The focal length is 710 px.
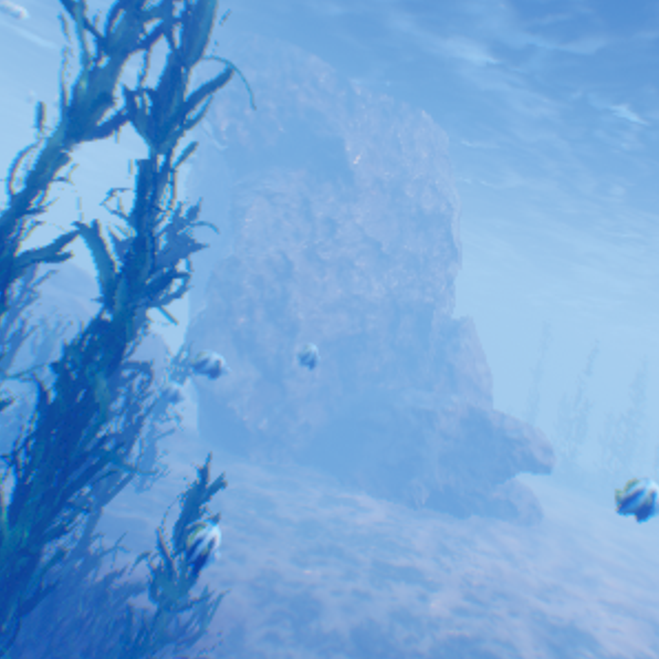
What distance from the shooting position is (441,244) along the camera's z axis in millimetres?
24735

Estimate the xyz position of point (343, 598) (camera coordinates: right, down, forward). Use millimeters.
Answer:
(376, 4254, 12601)

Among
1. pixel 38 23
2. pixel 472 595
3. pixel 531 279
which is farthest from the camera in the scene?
pixel 531 279

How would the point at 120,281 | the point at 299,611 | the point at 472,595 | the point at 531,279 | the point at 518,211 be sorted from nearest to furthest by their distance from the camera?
the point at 120,281 < the point at 299,611 < the point at 472,595 < the point at 518,211 < the point at 531,279

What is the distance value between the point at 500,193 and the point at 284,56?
14.4 m

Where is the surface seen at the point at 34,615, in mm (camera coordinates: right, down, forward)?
(-3523, 3410, 10330)

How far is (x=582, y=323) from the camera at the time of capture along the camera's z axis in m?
75.0

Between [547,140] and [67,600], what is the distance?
2029 cm

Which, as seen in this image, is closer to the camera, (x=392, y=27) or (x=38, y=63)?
(x=392, y=27)

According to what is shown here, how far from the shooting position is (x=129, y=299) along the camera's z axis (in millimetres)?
7881

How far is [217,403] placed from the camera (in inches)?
851

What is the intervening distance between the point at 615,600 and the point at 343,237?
1301 cm

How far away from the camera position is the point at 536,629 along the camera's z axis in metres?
13.1

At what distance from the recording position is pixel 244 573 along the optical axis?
1280 cm

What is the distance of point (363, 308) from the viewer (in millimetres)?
23786

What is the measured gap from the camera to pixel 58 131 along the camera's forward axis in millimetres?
7183

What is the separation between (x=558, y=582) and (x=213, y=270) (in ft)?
40.7

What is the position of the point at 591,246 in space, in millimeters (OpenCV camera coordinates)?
(14920, -4757, 38076)

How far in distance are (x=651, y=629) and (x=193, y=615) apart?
9.36 m

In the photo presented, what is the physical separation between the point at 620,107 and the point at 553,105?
2.21m

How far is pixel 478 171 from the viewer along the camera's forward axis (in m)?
30.6

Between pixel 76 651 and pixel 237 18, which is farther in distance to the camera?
pixel 237 18

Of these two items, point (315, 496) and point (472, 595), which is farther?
point (315, 496)
